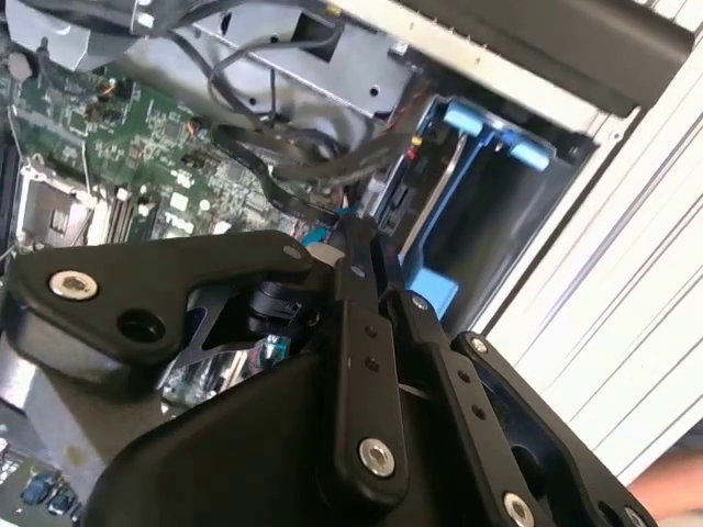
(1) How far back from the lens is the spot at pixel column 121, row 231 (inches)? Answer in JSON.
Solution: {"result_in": 14.5}
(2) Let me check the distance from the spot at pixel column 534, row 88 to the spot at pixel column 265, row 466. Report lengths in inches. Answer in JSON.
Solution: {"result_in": 6.4}
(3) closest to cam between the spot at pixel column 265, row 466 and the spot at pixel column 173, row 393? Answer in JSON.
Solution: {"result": "spot at pixel column 265, row 466"}
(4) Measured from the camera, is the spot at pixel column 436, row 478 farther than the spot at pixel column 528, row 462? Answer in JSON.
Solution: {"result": false}
